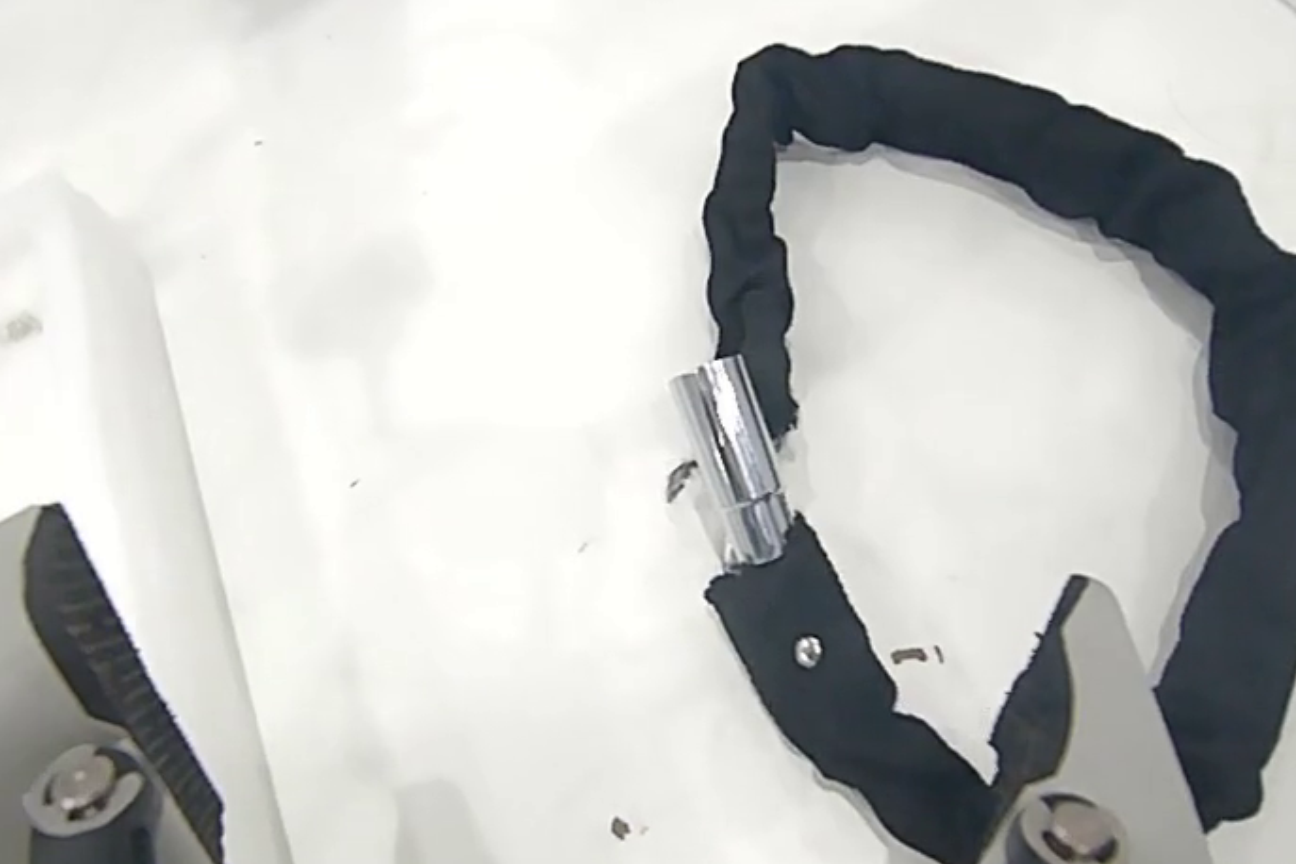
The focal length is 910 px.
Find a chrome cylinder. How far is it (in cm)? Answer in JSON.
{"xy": [734, 457], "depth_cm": 21.9}
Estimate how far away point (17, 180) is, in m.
0.385
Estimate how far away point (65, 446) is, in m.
0.263
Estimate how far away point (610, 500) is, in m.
0.256
